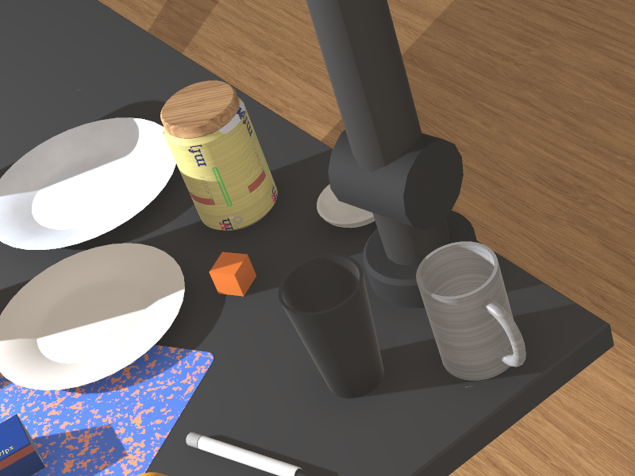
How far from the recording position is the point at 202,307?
4.256ft

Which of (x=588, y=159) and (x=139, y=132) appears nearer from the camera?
(x=139, y=132)

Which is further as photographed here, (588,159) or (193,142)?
(588,159)

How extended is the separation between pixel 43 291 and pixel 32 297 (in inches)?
0.48

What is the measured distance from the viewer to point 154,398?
4.003 ft

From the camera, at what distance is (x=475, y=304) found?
107.4cm

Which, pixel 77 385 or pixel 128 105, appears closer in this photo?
pixel 77 385

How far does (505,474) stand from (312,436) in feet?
3.480

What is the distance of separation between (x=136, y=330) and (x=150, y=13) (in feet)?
7.976

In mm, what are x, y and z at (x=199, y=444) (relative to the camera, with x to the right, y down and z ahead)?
(-100, 175, 1148)

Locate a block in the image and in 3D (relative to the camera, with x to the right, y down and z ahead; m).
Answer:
(232,274), at (-0.080, 0.034, 1.276)

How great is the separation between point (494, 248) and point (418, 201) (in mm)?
1415

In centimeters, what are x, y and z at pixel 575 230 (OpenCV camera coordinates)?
(47.7, -1.4, 250.6)

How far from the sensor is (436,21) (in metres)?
3.184

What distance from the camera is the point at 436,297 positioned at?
107.6 centimetres

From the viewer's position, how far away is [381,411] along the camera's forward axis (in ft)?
3.713

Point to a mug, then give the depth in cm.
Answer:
(471, 316), 108.0 cm

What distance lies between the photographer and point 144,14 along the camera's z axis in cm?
361.5

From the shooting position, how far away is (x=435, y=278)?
1.128 m
